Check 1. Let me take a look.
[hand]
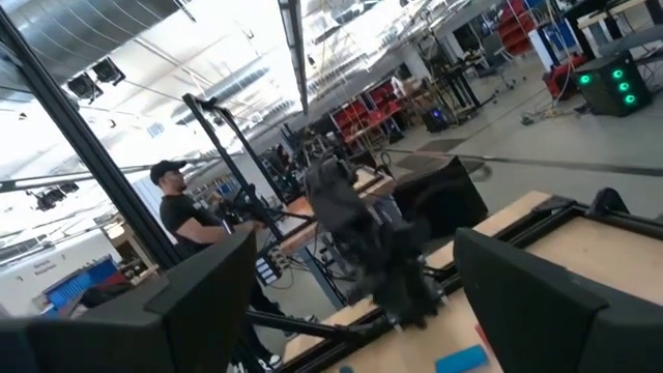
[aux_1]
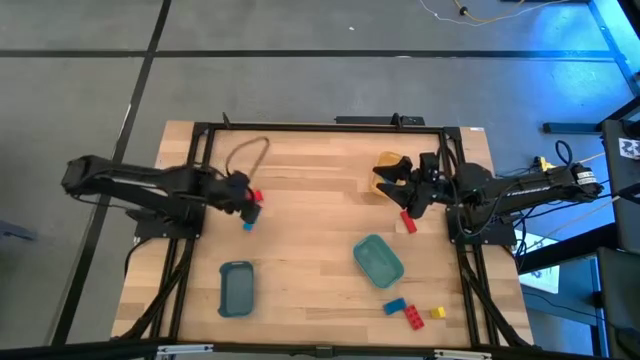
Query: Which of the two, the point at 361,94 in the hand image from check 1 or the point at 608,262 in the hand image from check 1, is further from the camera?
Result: point at 361,94 in the hand image from check 1
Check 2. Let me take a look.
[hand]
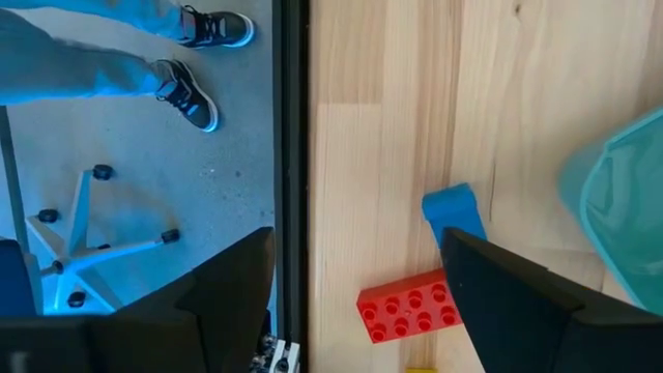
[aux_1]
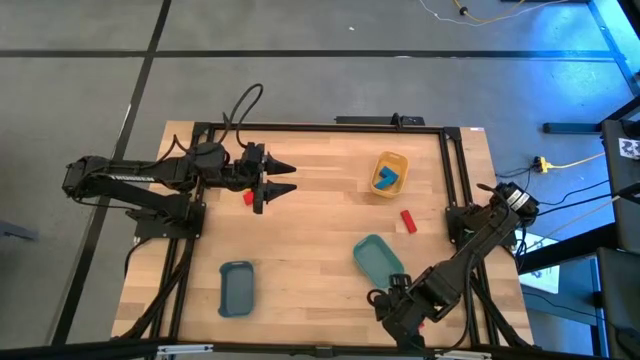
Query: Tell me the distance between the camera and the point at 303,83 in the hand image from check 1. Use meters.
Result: 4.52
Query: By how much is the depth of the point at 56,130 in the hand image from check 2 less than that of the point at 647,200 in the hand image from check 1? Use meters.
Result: 0.47
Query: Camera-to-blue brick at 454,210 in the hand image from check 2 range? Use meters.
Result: 0.20
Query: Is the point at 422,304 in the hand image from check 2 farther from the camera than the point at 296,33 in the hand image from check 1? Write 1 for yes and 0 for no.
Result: 0
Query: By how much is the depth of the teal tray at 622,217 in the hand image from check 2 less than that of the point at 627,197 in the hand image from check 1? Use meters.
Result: 1.76
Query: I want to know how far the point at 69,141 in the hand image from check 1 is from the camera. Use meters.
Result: 0.61
